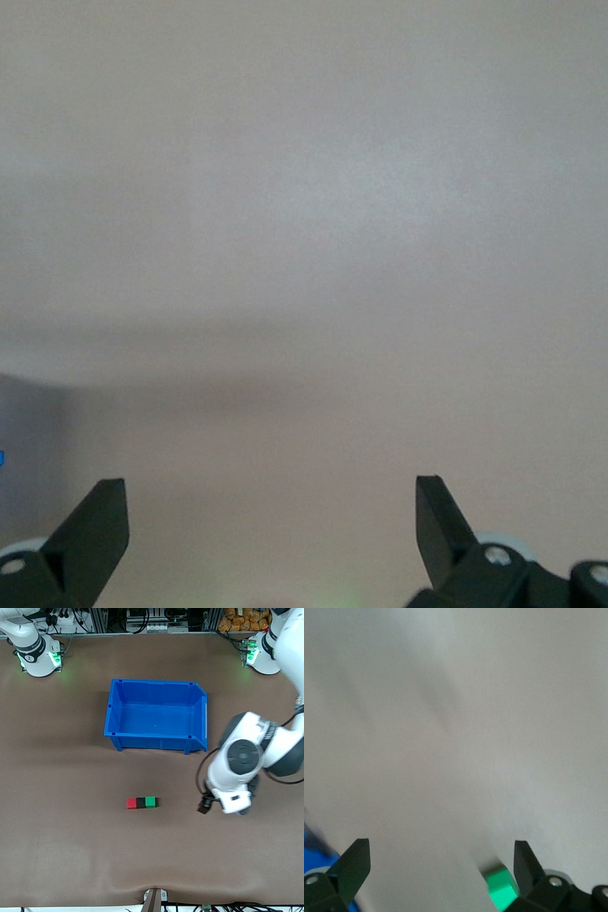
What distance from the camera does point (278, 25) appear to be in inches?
23.89

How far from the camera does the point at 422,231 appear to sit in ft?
2.095

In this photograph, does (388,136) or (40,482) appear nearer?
(388,136)

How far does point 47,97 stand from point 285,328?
0.422 meters

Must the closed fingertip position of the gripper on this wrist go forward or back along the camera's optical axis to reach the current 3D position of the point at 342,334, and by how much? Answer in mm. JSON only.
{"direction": "forward", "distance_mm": 492}

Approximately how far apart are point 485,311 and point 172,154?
1.501 feet

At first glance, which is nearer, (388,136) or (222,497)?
(388,136)

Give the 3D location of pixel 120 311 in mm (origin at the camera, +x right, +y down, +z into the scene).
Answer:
(-245, 9, 652)

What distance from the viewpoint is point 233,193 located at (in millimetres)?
633

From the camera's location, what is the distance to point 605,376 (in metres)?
0.663

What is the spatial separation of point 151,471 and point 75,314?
0.240 meters

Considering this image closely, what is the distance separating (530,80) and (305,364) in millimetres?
466

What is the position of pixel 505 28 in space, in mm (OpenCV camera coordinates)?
(252, -344, 607)

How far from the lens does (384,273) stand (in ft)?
2.118

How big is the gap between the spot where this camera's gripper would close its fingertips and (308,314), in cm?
49.1

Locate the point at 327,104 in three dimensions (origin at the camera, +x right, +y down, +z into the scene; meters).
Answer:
(0.030, -0.252, 0.619)

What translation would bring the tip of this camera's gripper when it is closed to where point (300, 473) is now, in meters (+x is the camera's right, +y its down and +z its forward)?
(0.006, 0.177, 0.517)

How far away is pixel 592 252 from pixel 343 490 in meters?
0.464

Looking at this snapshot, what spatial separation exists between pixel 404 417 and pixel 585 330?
0.268 m

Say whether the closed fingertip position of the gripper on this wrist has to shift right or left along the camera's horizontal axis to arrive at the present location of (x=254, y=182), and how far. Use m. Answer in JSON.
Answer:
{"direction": "left", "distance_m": 0.052}

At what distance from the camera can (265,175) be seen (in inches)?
24.79

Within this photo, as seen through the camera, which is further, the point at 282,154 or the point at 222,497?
the point at 222,497

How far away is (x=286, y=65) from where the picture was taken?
61.3 centimetres

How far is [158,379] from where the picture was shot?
66.3 centimetres

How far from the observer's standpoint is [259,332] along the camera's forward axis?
25.79 inches
